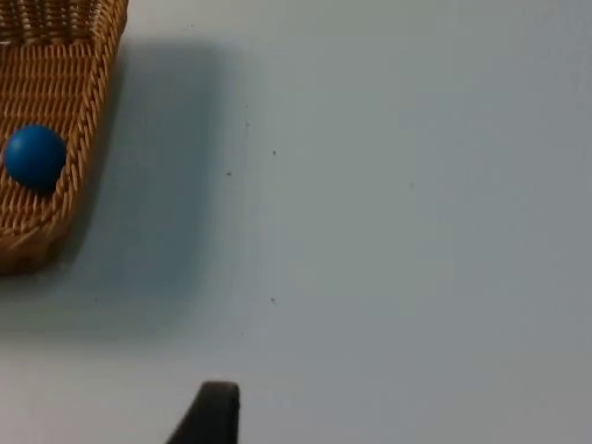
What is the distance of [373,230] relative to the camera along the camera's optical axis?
510mm

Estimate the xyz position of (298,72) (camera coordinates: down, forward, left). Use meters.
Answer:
(-0.131, 0.629, -0.002)

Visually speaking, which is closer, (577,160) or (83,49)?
(577,160)

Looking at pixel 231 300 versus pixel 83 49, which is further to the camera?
pixel 83 49

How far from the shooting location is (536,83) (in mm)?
613

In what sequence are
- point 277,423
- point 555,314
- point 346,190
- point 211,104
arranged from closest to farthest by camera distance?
point 277,423
point 555,314
point 346,190
point 211,104

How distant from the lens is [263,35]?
0.665 m

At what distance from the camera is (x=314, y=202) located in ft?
1.734

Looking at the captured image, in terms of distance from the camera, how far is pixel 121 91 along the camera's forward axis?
2.017 ft

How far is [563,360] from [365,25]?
36.7cm

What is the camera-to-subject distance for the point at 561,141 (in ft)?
1.858

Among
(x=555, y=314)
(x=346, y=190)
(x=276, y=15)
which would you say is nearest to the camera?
(x=555, y=314)

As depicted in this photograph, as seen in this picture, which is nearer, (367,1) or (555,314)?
(555,314)

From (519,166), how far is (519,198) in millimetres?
34

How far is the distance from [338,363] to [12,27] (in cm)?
42.4

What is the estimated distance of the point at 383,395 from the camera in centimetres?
42.5

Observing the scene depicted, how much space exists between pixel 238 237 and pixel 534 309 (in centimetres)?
20.4

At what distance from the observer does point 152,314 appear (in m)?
0.465

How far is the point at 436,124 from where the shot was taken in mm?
582

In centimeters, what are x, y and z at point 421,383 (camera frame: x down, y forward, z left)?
(9.8, 43.0, -7.5)

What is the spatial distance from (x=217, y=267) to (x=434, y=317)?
0.490 feet

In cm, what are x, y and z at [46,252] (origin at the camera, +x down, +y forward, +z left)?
(2.1, 49.7, 17.7)

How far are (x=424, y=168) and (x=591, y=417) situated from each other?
0.707 feet
